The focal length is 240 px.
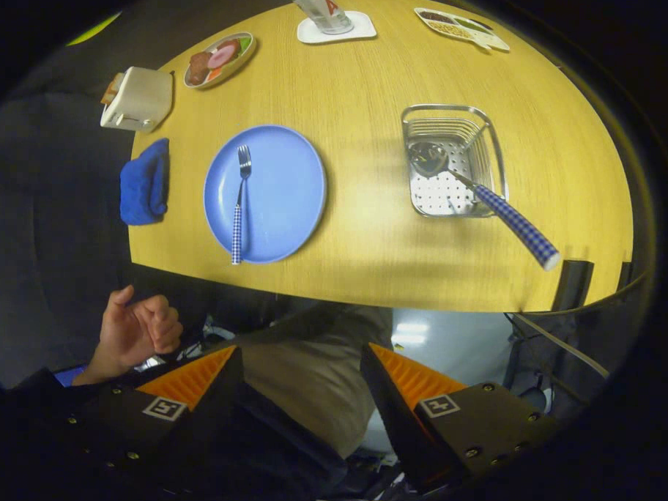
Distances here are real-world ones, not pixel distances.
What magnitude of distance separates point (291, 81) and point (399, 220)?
11.82 inches

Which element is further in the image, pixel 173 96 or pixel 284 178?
pixel 173 96

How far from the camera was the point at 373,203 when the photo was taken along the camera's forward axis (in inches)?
10.79

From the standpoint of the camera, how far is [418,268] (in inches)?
10.38

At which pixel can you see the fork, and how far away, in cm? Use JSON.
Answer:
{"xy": [240, 203], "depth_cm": 32.0}

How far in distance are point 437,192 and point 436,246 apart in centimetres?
6.8

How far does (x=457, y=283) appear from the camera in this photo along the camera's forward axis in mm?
249

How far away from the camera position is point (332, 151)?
0.926 ft

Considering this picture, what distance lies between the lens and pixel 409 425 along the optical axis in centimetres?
6.4

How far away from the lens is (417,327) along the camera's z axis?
94.6 centimetres

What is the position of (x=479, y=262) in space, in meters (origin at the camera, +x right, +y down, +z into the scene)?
(0.166, 0.014, 0.237)

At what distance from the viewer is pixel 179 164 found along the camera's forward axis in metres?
0.39

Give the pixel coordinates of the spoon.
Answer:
(517, 225)

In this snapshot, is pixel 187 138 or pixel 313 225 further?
pixel 187 138

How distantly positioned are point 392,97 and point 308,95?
0.403ft

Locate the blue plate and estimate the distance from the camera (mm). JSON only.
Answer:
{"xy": [284, 193], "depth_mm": 307}

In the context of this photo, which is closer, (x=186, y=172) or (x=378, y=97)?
(x=378, y=97)

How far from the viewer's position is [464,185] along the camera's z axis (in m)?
0.23

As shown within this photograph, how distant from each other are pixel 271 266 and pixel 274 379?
179mm

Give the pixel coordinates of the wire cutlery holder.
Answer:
[451, 116]

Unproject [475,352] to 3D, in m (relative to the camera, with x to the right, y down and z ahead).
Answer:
(0.668, 0.517, 0.864)
